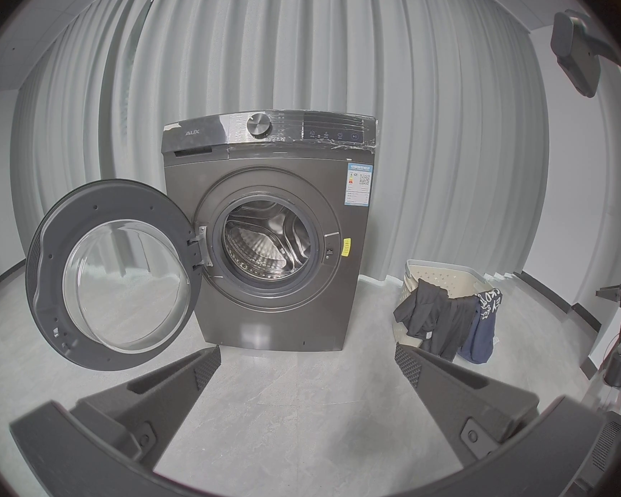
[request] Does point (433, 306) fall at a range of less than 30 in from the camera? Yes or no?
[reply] Yes
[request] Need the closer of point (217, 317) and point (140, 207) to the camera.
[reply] Point (140, 207)
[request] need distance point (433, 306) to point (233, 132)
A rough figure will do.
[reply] About 31 in
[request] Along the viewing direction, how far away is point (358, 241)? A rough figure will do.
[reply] About 21 in
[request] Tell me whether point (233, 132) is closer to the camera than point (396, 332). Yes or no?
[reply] Yes
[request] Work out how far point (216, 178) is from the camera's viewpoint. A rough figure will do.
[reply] About 18 in
